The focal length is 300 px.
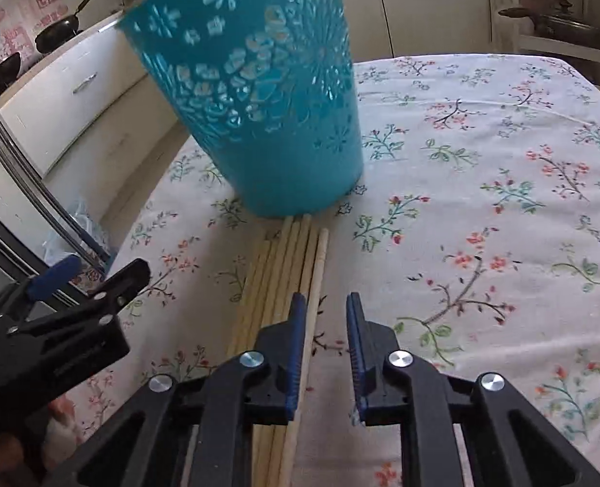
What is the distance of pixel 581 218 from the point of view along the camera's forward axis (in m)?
0.12

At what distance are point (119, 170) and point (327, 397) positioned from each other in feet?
4.47

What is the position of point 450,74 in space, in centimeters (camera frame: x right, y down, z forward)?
(15.8, -18.2, 25.4)

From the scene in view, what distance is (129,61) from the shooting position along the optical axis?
1006mm

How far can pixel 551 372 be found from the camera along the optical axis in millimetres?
88

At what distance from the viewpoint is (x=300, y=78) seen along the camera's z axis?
12.3cm

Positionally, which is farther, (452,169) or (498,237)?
(452,169)

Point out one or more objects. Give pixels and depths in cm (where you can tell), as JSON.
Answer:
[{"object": "floral tablecloth", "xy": [520, 196], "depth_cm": 14.8}, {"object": "upright teal openwork bucket", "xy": [259, 99], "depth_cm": 12.5}, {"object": "shelf rack", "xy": [564, 3]}]

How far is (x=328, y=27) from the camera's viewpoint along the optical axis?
113mm

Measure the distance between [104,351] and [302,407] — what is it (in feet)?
0.31

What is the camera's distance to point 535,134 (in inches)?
6.73

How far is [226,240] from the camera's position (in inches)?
8.20

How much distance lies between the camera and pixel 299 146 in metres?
0.15

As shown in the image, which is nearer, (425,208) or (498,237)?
(498,237)

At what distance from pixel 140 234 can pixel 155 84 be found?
136.7cm

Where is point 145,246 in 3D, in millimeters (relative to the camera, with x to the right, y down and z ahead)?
(-135, 3, 235)

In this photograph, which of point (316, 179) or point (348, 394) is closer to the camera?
point (348, 394)
